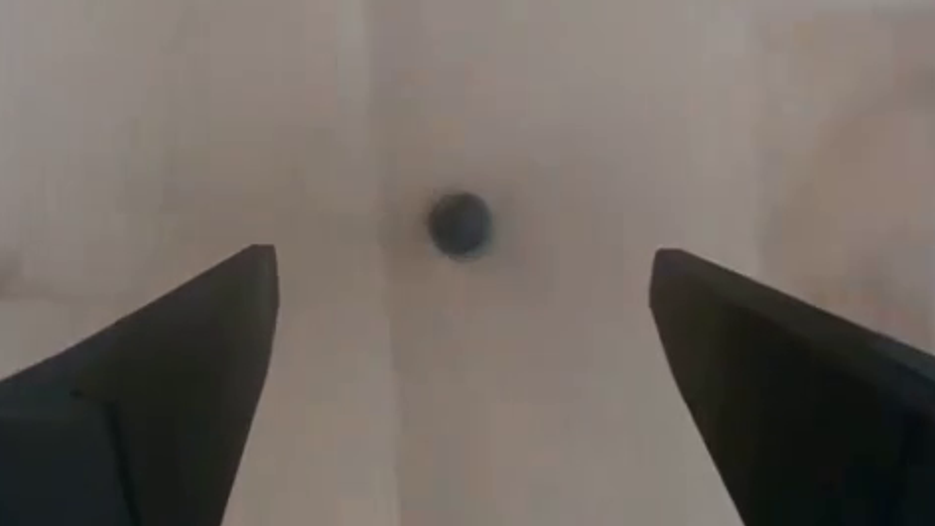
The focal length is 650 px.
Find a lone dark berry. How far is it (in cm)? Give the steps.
Pixel: (459, 221)
Endpoints: (459, 191), (459, 259)
Size in the image = 259 − 191 = 68 px
Real size ≈ 1.6 cm
Distance = focal length × real size ÷ size in the image = 650 × 1.6 ÷ 68 = 15.3 cm
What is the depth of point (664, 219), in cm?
15.7
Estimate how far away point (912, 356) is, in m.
0.068
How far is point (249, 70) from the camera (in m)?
0.146
